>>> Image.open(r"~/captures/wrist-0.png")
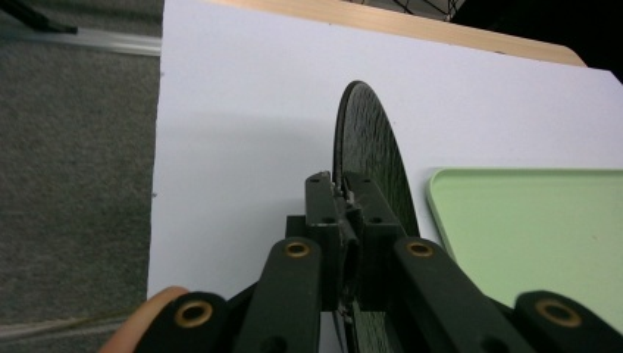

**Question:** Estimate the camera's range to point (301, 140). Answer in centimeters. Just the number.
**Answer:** 30.7

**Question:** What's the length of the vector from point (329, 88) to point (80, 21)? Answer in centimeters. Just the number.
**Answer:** 125.4

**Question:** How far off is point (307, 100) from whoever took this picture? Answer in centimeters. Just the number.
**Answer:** 33.6

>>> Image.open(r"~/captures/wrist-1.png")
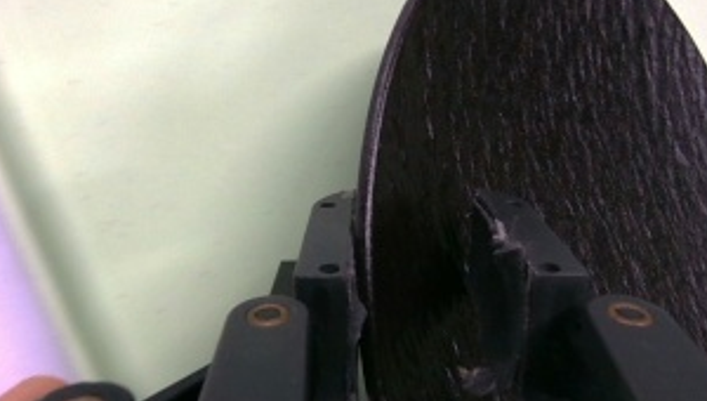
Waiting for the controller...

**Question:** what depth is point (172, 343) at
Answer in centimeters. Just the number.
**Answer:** 12.1

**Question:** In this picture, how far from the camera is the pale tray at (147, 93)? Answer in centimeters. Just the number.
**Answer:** 12.7

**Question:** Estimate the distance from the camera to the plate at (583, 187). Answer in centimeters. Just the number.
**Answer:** 16.0

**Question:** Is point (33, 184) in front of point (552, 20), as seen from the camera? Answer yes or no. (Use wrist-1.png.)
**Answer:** Yes.

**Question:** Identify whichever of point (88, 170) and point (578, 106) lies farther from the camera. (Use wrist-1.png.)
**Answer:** point (578, 106)

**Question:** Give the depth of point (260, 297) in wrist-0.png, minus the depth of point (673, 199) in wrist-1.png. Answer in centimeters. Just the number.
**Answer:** -11.9

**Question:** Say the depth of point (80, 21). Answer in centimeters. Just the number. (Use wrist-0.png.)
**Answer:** 114.4

